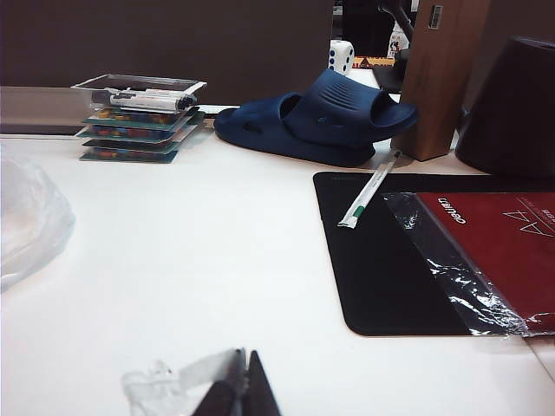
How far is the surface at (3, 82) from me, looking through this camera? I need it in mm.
726 millimetres
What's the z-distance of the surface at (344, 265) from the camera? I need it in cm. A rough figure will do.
37 centimetres
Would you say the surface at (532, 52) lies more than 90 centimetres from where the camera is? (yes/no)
no
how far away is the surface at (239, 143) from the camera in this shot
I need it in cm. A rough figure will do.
63 centimetres
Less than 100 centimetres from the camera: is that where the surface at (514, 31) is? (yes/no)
yes
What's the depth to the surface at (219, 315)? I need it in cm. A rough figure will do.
31 centimetres
